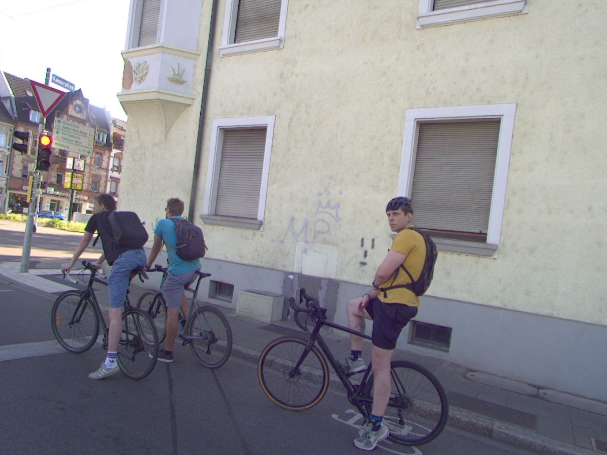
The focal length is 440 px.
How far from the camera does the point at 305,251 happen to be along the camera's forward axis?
7.65 m

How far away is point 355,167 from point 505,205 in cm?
234

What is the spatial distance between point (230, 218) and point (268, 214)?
3.11ft

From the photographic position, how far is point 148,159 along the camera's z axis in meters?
9.84

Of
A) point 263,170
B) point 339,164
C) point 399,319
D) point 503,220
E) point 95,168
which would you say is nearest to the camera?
point 399,319

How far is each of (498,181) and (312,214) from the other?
2957mm

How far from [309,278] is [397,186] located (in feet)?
6.81

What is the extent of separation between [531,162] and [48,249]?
16.9m

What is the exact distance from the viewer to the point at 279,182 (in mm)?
8023

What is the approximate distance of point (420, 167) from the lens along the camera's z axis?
6.96 metres

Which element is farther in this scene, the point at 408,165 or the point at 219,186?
the point at 219,186

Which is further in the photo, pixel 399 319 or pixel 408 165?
pixel 408 165

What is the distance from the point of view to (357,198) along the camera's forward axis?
7.26 m

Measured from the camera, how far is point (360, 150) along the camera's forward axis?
23.9 feet

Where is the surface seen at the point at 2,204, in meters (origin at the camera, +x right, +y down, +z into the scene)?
(-37.53, -2.78, 53.14)

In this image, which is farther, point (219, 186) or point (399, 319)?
point (219, 186)

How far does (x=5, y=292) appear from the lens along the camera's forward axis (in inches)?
299

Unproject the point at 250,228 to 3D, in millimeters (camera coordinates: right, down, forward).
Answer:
(-998, 21, 8182)

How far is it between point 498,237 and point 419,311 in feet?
10.7

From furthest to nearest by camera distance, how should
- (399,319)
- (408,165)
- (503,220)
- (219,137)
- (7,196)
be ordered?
(7,196), (219,137), (408,165), (503,220), (399,319)

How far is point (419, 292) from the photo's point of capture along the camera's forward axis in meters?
3.51

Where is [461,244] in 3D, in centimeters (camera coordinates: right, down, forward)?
(224, 23, 627)

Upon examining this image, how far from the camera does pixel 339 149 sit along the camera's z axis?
7.46m
